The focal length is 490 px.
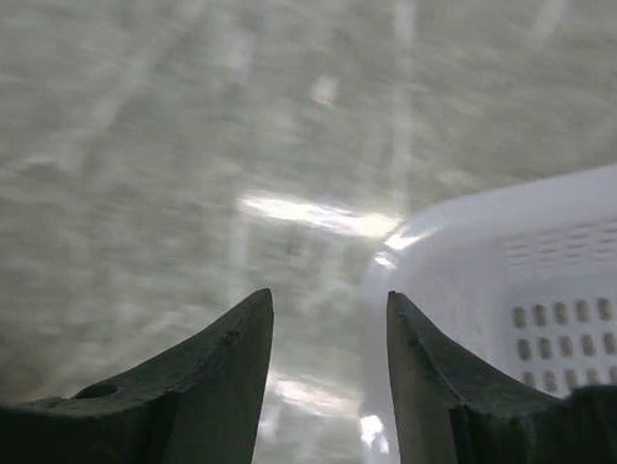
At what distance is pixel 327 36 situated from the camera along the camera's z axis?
0.278m

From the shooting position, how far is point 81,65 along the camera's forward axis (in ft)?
1.148

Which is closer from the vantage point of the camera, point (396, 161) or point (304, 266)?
point (396, 161)

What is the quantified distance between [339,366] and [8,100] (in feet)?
1.025

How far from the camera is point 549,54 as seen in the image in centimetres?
23.2

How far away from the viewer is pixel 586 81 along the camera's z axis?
0.739 feet

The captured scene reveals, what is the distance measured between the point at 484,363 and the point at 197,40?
0.938 ft

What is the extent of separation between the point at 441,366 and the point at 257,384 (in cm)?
5.6

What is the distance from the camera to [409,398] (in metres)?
0.095

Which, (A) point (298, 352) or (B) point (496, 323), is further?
(A) point (298, 352)

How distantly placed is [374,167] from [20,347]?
292mm

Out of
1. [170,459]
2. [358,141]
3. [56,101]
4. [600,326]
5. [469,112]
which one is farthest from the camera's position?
[56,101]

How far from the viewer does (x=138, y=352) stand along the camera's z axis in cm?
32.8

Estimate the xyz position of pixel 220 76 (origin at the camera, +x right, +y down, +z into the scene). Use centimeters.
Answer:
(-5.4, -9.5, 30.6)

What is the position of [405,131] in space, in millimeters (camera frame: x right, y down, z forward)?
(52, -54, 260)

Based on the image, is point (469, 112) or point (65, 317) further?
point (65, 317)

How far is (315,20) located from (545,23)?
123mm

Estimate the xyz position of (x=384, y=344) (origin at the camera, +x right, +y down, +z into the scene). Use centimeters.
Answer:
(4.1, 6.1, 26.3)

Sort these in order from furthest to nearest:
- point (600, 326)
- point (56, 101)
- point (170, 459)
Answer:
point (56, 101)
point (600, 326)
point (170, 459)

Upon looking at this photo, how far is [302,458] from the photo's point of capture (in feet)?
0.921

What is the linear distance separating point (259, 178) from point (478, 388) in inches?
9.20

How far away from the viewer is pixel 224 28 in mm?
305

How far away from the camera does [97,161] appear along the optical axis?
13.52 inches
